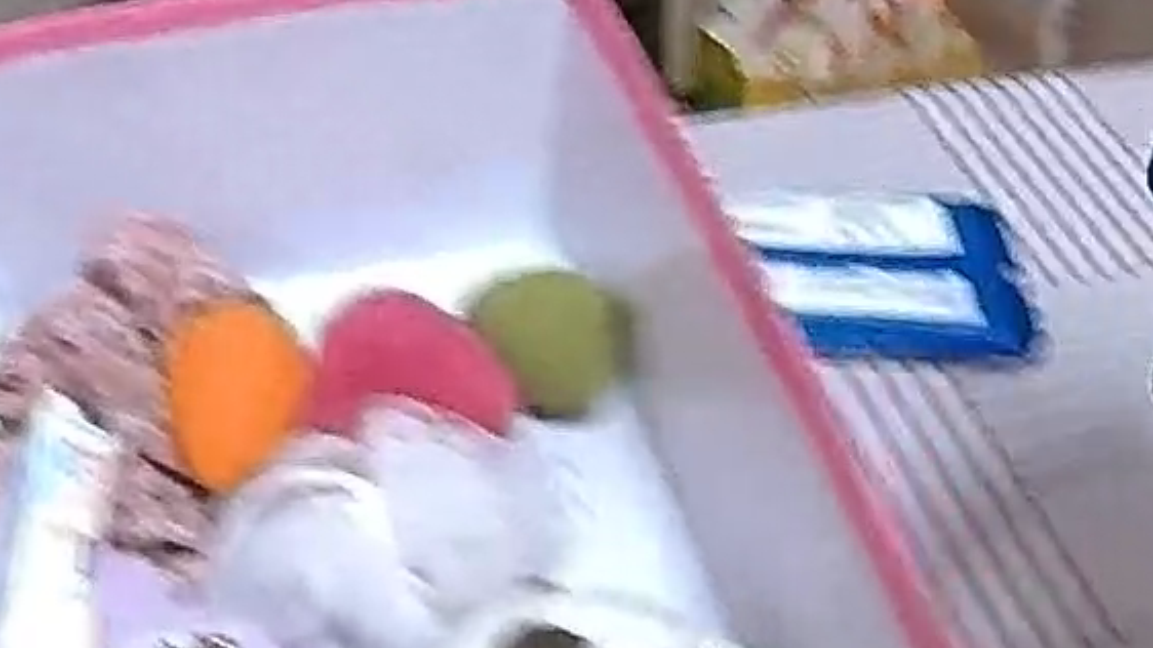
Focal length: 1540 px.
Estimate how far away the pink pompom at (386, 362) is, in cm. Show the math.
Real size ~ 4.9 cm
Opposite edges: (316, 363), (500, 361)
Size in pixels = sqrt((500 - 316)**2 + (363 - 361)**2) = 184 px
Depth = focal length * real size / size in pixels = 1540 * 4.9 / 184 = 41.0 cm
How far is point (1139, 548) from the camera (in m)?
0.41
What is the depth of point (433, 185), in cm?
45.8
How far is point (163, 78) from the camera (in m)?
0.41
